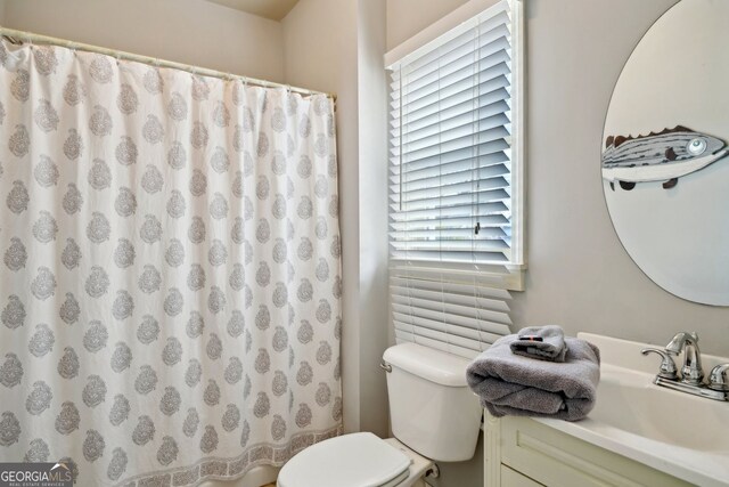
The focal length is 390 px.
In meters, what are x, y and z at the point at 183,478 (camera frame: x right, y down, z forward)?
(-0.75, 0.98, 1.63)

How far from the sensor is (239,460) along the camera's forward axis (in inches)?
68.7

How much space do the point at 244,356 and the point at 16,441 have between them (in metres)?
0.81

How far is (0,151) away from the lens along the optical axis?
1.37 meters

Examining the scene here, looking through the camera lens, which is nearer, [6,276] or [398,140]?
[6,276]

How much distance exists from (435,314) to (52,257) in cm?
148

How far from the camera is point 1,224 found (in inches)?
53.6

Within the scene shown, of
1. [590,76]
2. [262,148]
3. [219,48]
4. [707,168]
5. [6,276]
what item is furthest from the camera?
[219,48]

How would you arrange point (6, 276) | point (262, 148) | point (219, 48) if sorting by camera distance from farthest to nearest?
1. point (219, 48)
2. point (262, 148)
3. point (6, 276)

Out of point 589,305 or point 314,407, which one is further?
point 314,407

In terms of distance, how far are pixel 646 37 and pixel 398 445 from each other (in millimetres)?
1582

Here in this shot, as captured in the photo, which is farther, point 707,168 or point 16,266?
point 16,266

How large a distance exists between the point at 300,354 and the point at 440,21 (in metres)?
1.60

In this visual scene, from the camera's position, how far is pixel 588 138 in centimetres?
114

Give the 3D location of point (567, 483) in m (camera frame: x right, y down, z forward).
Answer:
(0.40, 0.47, 0.76)

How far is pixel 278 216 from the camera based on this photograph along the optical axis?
1858mm

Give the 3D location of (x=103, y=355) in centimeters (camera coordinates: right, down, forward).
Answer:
(-100, 43, 149)

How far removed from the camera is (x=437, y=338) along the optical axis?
1630 mm

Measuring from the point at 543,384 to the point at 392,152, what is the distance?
53.9 inches

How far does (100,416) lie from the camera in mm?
1484

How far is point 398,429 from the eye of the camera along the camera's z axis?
157 centimetres

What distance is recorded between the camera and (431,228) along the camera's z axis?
1.69 m

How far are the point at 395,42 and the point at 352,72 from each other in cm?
25
